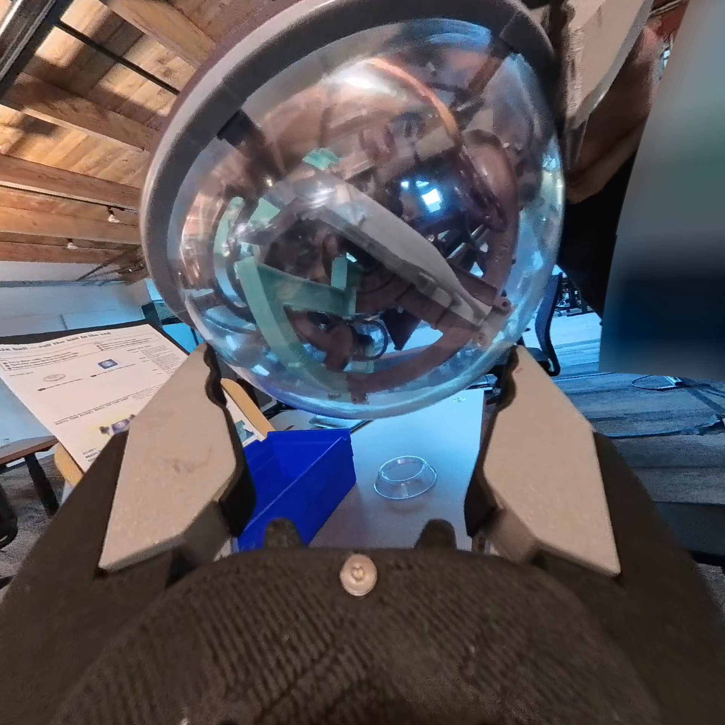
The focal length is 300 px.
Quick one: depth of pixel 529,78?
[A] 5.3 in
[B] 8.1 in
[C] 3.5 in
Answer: [C] 3.5 in
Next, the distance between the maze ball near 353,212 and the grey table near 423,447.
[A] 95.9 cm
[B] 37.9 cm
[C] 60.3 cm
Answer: [C] 60.3 cm
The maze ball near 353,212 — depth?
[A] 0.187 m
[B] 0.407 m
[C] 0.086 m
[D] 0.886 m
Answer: [C] 0.086 m
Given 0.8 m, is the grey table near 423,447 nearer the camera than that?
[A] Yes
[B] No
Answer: [A] Yes
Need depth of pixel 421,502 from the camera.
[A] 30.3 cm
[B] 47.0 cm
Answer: [B] 47.0 cm
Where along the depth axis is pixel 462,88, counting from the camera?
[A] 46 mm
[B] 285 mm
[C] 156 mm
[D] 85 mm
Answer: [D] 85 mm
